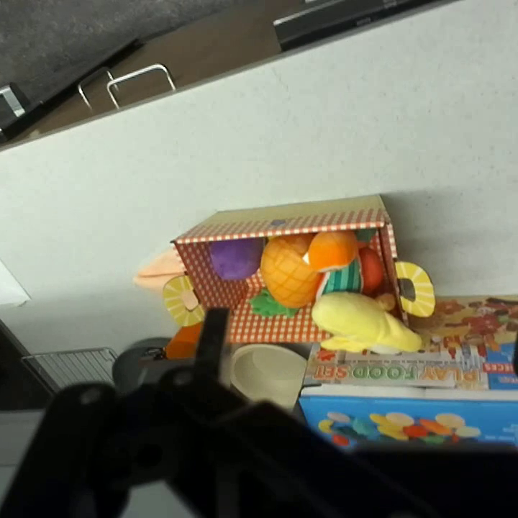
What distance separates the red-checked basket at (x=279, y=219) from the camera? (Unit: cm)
~65.2 cm.
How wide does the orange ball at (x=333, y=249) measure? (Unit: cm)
~5.9 cm.
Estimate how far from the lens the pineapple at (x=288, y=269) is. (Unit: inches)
~24.9 in.
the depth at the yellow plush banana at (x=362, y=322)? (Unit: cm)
~60.4 cm.
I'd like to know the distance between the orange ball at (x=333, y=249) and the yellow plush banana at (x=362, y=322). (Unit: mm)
~91 mm.
